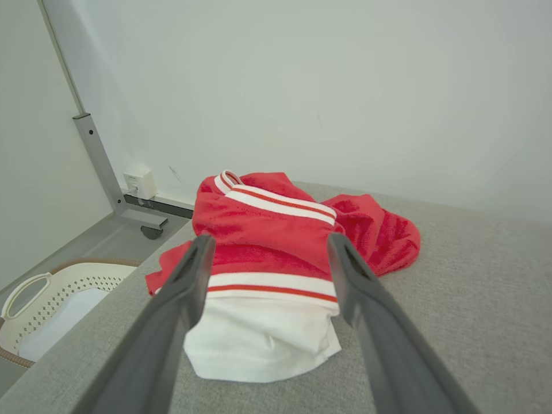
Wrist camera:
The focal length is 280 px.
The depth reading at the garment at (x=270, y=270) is 181 mm.
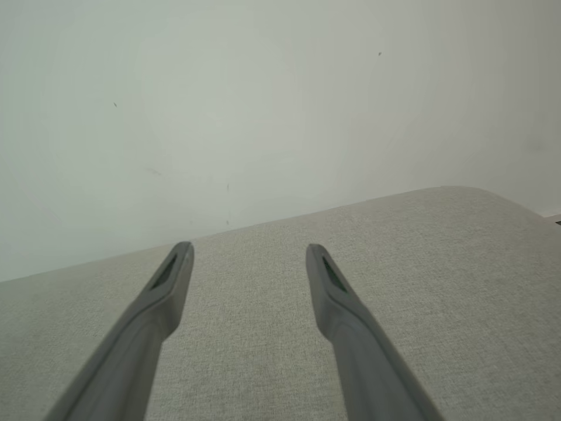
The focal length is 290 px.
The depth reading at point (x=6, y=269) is 743 mm.
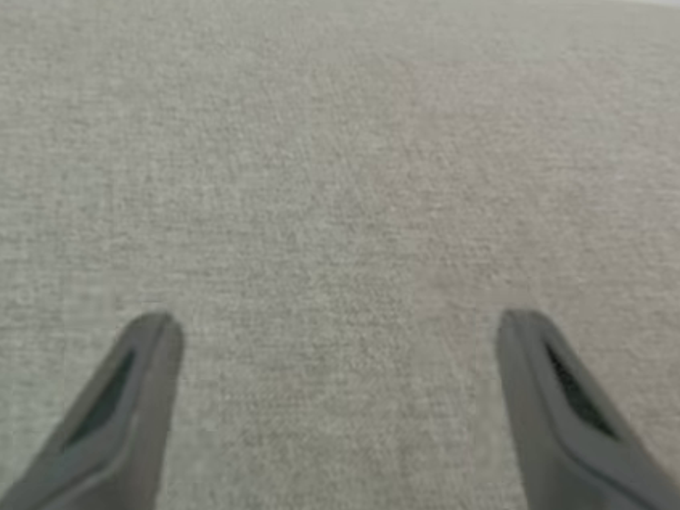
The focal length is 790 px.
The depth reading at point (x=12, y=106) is 188 mm.
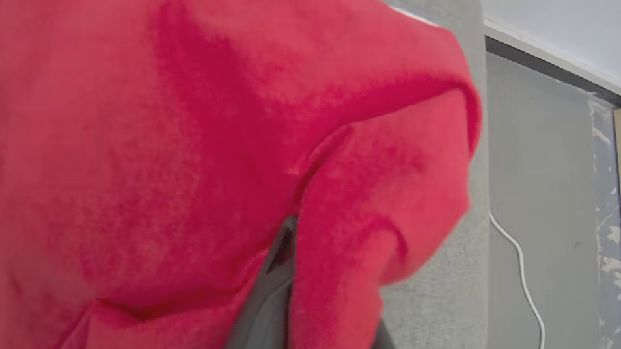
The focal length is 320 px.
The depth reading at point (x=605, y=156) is 747 mm.
